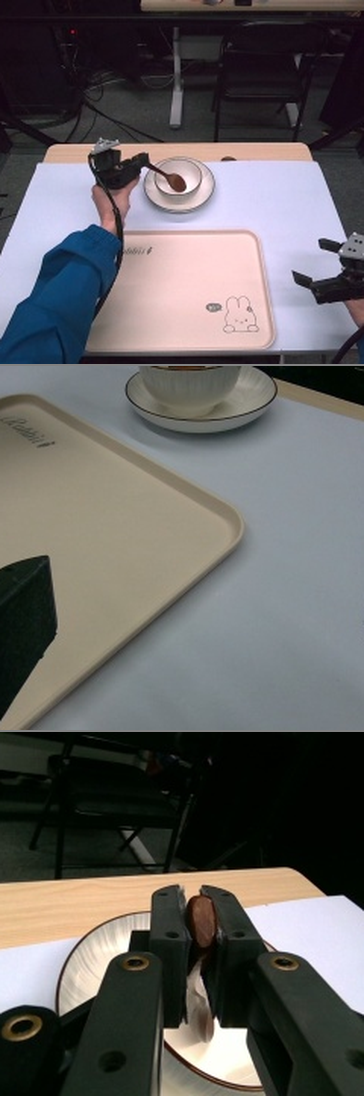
Estimate the camera's range to the saucer at (90, 960). Measure in centimeters. No need to be exact.
=> 24 cm
Estimate the camera's range to the spot at pixel (138, 973). Measure in centimeters. No need to be exact.
=> 7 cm
Estimate the camera's range to the spot at pixel (128, 970). Measure in centimeters. No need to be exact.
=> 7 cm
Estimate the camera's range to the spot at pixel (118, 981). Measure in centimeters. No need to be exact.
=> 7 cm
